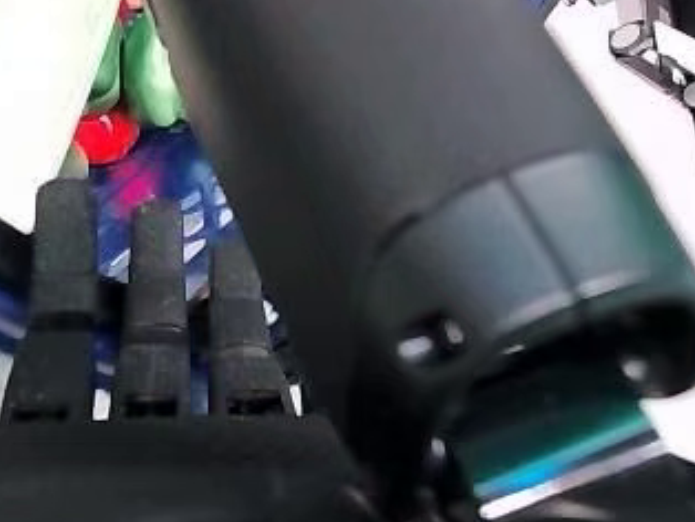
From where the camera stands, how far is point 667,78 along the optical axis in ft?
5.186

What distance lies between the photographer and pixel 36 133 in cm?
33.1

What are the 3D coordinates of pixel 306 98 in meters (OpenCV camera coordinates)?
(-0.004, -0.016, 0.064)

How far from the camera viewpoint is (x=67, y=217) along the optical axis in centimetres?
13.4

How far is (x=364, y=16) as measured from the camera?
0.214ft

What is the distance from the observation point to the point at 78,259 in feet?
0.418

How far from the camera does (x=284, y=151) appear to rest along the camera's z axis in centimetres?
6.6

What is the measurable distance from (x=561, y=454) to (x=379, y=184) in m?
0.027

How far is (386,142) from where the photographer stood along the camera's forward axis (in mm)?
60

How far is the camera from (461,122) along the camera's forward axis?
0.060 metres

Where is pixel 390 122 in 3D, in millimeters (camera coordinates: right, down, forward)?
(4, -12, 61)

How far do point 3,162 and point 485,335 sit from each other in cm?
32.8

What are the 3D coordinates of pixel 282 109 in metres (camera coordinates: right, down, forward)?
(-0.006, -0.015, 0.066)

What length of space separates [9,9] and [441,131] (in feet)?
1.079

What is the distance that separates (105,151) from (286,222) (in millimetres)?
417

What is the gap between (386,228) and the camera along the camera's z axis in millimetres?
58

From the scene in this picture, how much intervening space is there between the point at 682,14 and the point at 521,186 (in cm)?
191.8
